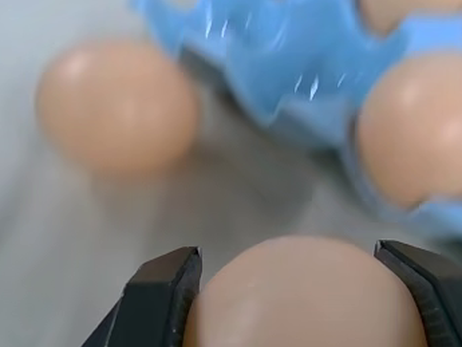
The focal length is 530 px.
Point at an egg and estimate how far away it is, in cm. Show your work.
Location: (118, 107)
Endpoints: (36, 109), (200, 109)
Size in pixels = 200 - 36 = 164 px
Physical size ≈ 4.6 cm
Distance from the camera = focal length * physical size / size in pixels = 530 * 4.6 / 164 = 14.9 cm
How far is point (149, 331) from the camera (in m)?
0.067
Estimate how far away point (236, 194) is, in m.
0.169
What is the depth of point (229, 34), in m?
0.197
